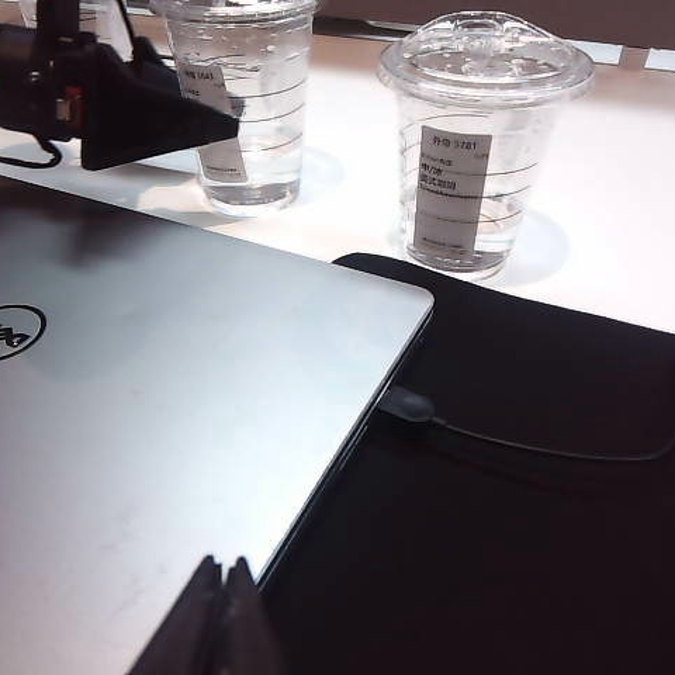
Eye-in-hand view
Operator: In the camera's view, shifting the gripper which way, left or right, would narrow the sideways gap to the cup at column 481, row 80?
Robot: Right
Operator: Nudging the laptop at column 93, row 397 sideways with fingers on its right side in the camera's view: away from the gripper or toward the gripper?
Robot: Away from the gripper
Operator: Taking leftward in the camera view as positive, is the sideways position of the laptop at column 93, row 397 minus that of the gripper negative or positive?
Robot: Positive
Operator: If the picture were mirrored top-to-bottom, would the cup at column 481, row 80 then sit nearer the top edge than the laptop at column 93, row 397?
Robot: No
